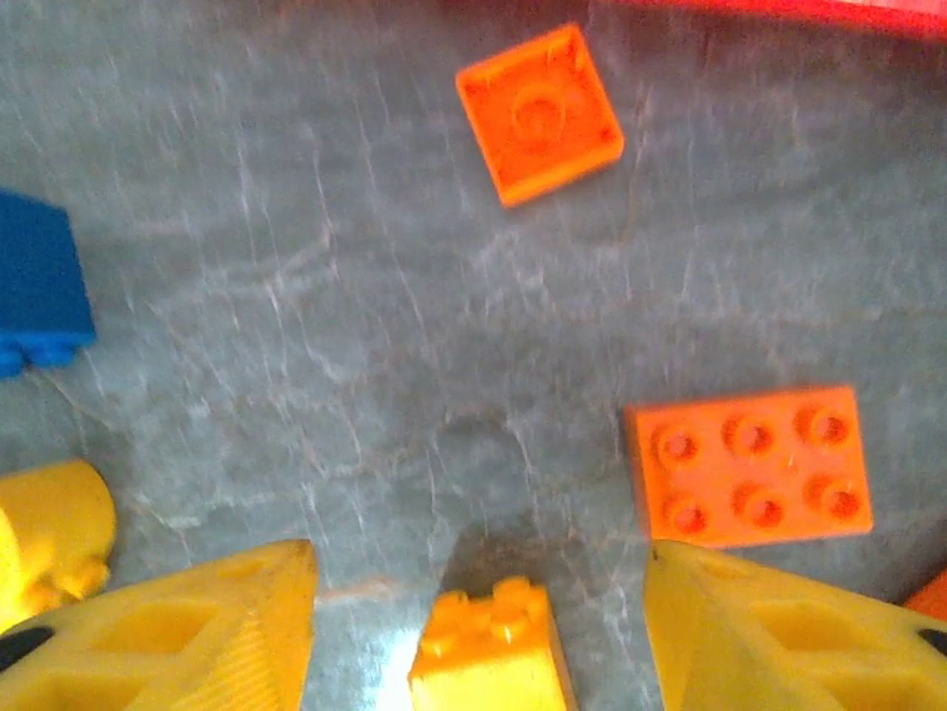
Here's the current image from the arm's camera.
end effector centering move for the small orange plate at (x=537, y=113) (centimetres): right 1 / up 6
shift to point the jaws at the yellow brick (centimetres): right 0 / down 4
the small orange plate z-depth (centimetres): 14
